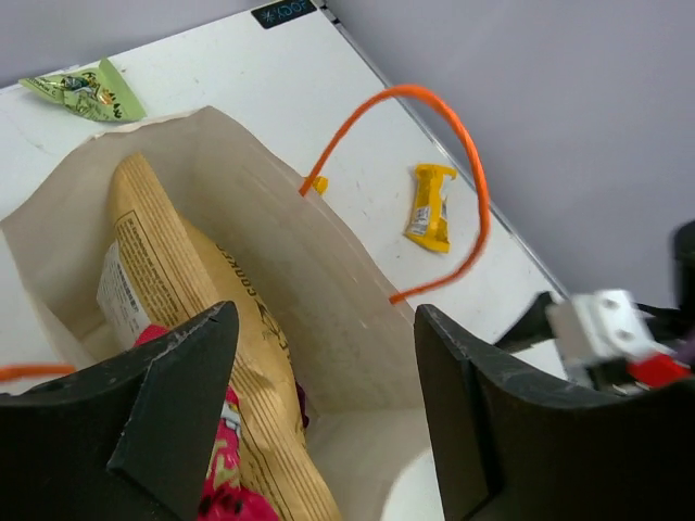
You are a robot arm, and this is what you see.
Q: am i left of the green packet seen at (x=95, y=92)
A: No.
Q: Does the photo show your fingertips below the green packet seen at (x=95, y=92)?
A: Yes.
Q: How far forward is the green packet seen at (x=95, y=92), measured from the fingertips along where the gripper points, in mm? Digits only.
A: 334
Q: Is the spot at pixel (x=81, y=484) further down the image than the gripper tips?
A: Yes.
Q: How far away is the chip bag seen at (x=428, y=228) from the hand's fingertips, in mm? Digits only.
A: 438
